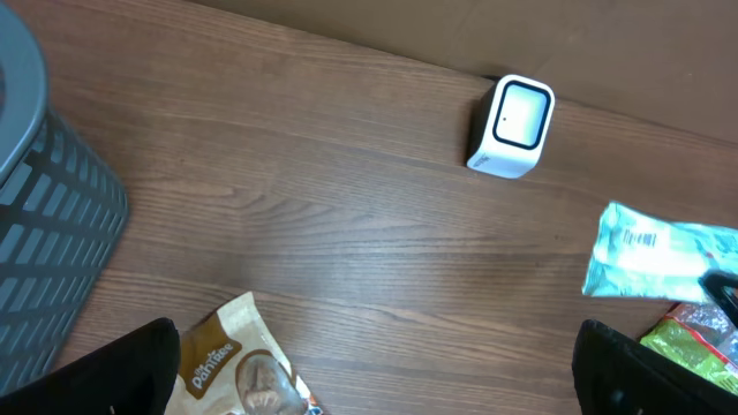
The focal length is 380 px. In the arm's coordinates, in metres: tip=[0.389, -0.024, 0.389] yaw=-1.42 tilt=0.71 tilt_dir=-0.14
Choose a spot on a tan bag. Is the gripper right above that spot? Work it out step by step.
Tan bag: pixel (239, 379)
Spot straight below the gripper: (295, 303)
Gap right in the image ≈ -0.059 m
Gap up in the image ≈ -0.080 m
Image right, in the arm's axes = (cos(yaw), sin(yaw)) = (cos(-1.42), sin(-1.42)) = (0.150, -0.989)
Image up, in the arm's axes = (-sin(yaw), cos(yaw)) = (0.989, 0.150)
Move = gap right × image right + gap up × image up = -0.059 × (0.150, -0.989) + (-0.080) × (0.989, 0.150) = (-0.088, 0.046) m
Target = tip + move = (0.389, -0.024) + (-0.088, 0.046) = (0.301, 0.022) m
Length of the move = √((-0.088)² + 0.046²) = 0.099 m
Lined up (within 0.02 m)? 0.099 ≥ 0.02, so no
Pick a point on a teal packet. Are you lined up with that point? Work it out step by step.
Teal packet: pixel (654, 254)
Spot straight below the gripper: (295, 303)
Gap right in the image ≈ 0.286 m
Gap up in the image ≈ 0.047 m
Image right, in the arm's axes = (cos(yaw), sin(yaw)) = (cos(-1.42), sin(-1.42)) = (0.150, -0.989)
Image up, in the arm's axes = (-sin(yaw), cos(yaw)) = (0.989, 0.150)
Move = gap right × image right + gap up × image up = 0.286 × (0.150, -0.989) + 0.047 × (0.989, 0.150) = (0.089, -0.276) m
Target = tip + move = (0.389, -0.024) + (0.089, -0.276) = (0.478, -0.300) m
Length of the move = √(0.089² + (-0.276)²) = 0.290 m
Lined up (within 0.02 m)? 0.290 ≥ 0.02, so no
